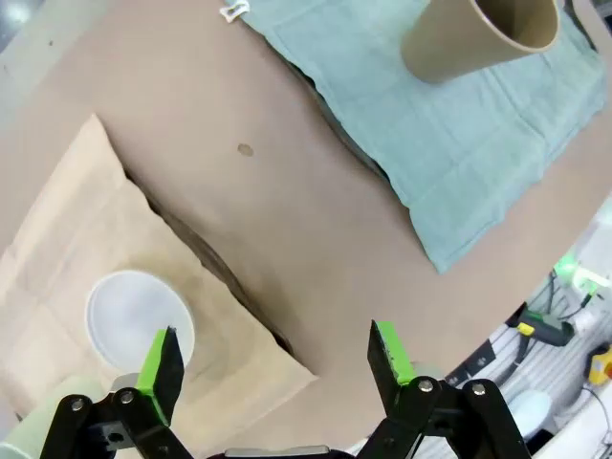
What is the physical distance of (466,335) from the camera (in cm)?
37.8

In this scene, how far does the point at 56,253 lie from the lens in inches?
12.46

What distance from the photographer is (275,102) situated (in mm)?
320

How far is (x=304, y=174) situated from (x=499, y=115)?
0.23 metres

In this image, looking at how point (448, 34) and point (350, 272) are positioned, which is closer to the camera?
point (448, 34)

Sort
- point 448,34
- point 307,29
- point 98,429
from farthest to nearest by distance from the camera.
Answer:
point 307,29, point 448,34, point 98,429

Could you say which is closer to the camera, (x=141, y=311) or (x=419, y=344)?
(x=141, y=311)

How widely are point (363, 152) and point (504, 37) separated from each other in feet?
0.54

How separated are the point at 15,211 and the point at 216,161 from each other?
26.3cm

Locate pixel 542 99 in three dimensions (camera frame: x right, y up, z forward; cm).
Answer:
(29.6, 16.6, 32.4)

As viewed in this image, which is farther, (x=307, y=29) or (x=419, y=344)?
(x=419, y=344)

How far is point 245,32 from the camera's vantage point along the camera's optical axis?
30.5 centimetres

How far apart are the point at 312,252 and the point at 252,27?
235 millimetres

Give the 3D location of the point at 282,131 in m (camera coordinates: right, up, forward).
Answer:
(-0.016, 0.102, 0.325)

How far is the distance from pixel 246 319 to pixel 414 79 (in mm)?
300

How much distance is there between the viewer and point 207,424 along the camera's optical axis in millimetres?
354

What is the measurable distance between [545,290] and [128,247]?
2.242 ft

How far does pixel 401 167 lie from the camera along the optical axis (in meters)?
0.33

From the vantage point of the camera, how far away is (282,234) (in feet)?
1.12

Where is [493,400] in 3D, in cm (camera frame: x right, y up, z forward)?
(5.8, -4.8, 8.4)

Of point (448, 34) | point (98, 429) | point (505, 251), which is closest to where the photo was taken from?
point (98, 429)

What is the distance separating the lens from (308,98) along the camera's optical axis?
1.055ft

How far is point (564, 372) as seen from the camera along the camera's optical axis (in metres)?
0.58
